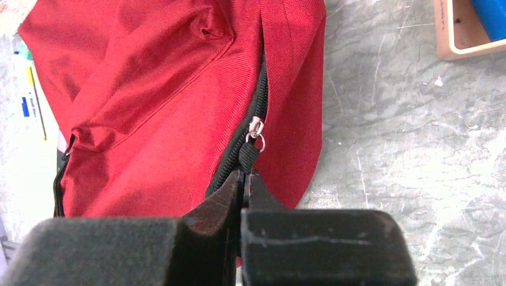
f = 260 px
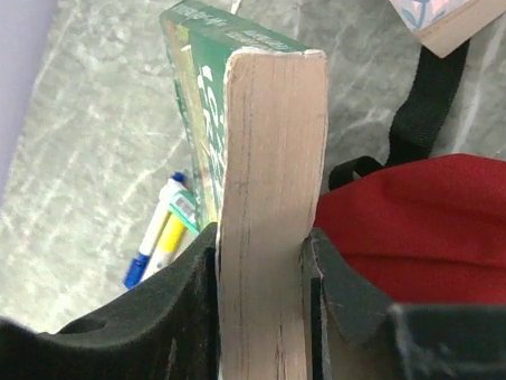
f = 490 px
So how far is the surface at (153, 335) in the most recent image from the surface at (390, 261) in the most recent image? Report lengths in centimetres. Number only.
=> 18.2
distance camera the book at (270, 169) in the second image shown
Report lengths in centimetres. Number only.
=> 11.3
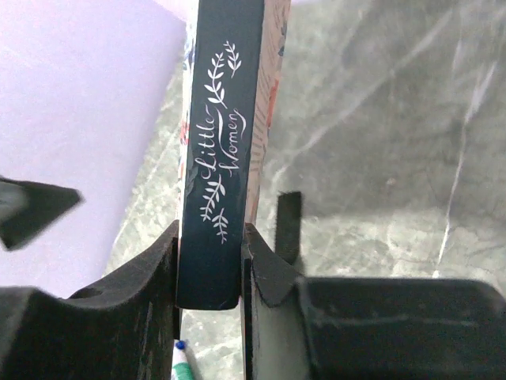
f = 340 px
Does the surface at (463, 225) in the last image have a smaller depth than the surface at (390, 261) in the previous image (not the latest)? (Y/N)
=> Y.
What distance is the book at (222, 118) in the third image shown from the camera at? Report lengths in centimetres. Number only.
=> 11.2
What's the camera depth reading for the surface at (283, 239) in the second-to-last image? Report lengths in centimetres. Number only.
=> 11.9
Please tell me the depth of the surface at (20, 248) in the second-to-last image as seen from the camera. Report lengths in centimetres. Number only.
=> 55.7
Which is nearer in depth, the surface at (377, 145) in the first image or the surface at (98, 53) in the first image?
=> surface at (377, 145) in the first image
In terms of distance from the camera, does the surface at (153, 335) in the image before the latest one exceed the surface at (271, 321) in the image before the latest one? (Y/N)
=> N.
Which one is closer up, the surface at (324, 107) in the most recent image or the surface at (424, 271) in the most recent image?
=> surface at (424, 271) in the most recent image
